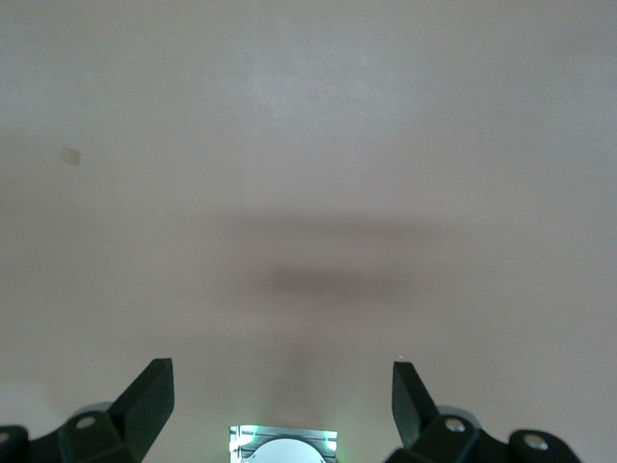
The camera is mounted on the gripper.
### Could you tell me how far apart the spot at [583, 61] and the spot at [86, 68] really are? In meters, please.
About 0.708 meters, straight-line.

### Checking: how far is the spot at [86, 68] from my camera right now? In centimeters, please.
Maybe 54.0 centimeters.

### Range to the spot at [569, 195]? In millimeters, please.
The camera is 559 millimeters from the spot at [569, 195].

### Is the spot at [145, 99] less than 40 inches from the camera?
yes

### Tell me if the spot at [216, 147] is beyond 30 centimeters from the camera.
yes

